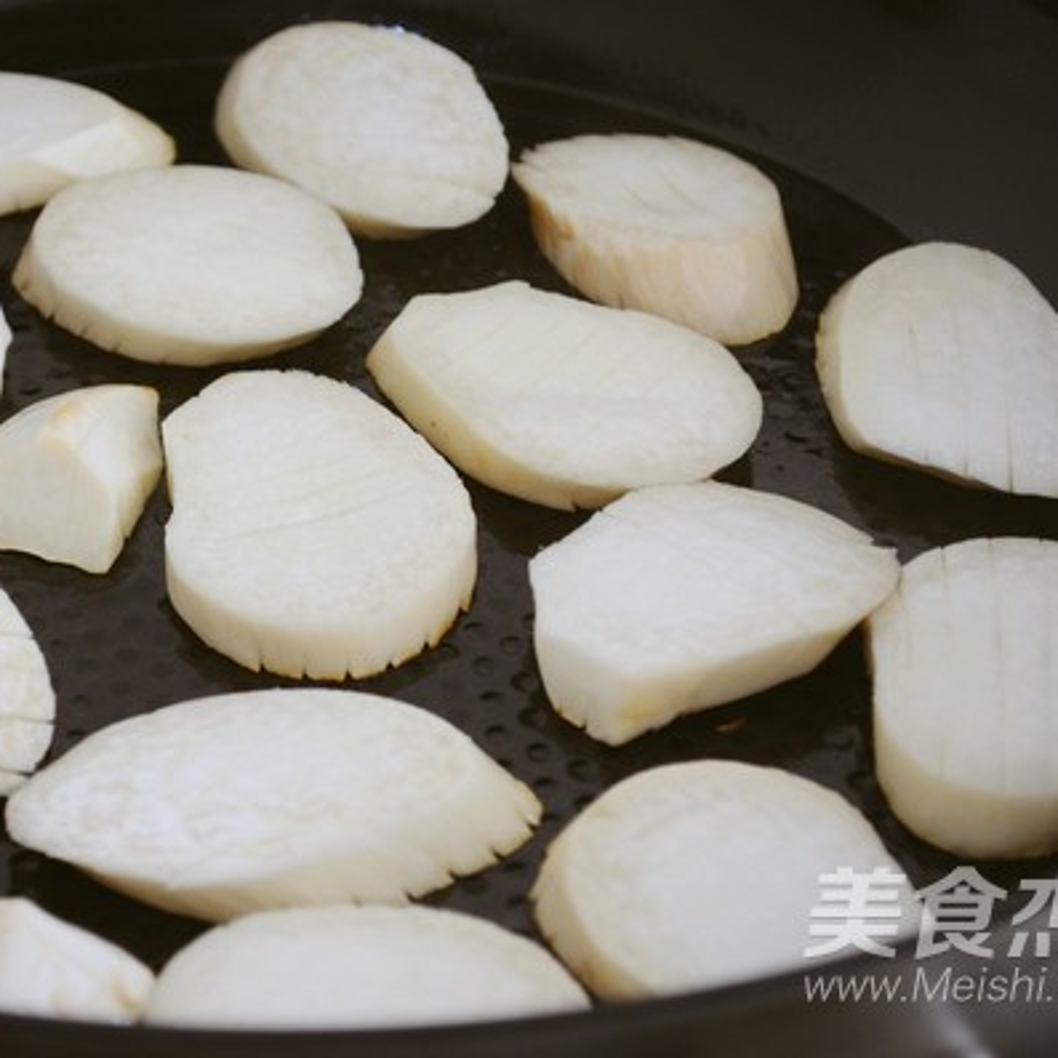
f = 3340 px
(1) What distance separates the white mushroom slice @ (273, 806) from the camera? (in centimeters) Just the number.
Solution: 40.3
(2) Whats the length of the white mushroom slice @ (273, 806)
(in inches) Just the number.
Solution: 2.5
